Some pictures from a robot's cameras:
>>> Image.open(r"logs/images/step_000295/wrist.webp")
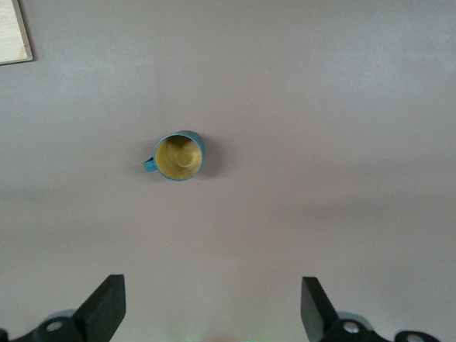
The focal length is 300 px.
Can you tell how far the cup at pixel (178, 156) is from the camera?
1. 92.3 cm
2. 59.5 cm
2
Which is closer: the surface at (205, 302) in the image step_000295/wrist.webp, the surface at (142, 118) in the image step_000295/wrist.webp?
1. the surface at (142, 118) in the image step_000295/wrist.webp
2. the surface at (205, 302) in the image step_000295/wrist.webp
1
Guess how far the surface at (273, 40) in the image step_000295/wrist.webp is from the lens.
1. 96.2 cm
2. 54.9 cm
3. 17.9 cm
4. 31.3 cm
2
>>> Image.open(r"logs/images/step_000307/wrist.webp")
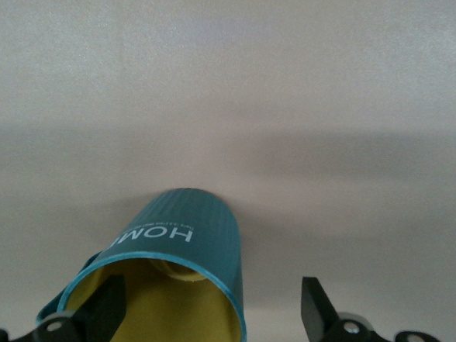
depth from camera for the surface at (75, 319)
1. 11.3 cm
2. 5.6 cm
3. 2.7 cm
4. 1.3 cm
1
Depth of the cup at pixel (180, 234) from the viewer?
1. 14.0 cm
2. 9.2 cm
1
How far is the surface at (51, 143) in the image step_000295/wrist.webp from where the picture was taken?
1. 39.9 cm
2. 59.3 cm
2
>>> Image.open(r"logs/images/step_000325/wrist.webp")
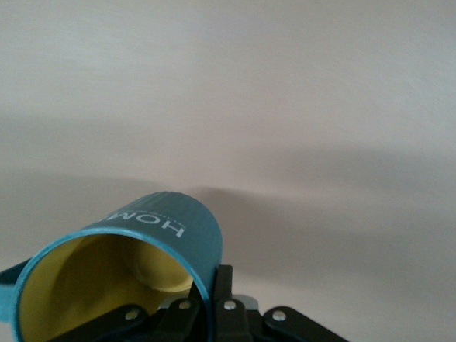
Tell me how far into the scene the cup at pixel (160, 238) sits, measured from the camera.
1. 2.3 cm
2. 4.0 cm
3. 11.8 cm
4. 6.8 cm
3
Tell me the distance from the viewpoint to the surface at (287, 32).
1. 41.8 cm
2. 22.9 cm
2
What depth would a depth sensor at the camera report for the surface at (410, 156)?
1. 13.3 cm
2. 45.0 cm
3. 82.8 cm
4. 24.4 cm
4
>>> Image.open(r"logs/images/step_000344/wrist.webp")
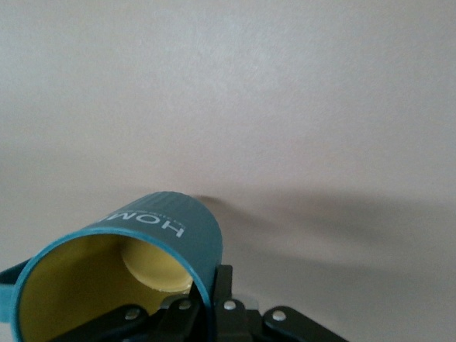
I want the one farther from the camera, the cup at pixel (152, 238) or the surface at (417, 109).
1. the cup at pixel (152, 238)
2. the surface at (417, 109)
2
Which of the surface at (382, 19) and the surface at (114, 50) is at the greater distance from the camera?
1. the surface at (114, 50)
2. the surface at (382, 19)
1
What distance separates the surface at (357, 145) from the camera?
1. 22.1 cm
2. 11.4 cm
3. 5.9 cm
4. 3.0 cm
1
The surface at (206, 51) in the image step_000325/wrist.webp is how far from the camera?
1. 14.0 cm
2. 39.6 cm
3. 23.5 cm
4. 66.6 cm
3
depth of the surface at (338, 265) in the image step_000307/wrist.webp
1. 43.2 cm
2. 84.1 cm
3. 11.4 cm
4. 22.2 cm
4
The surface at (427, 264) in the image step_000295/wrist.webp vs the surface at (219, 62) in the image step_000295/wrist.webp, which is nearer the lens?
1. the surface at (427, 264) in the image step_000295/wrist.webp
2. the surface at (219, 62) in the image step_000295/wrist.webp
2
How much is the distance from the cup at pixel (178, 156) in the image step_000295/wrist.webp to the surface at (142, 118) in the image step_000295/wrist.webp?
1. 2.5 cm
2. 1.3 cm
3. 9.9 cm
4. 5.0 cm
3
